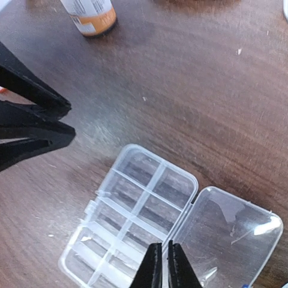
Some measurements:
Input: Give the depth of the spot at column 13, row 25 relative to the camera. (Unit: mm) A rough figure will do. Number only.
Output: 310
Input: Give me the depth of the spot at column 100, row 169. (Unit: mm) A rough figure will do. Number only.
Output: 179
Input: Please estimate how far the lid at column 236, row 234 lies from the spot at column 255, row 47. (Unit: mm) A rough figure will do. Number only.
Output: 189
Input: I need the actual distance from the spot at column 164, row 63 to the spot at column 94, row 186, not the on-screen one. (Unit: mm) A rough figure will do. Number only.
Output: 138
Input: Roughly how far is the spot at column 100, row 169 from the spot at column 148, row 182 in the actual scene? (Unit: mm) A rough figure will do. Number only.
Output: 45
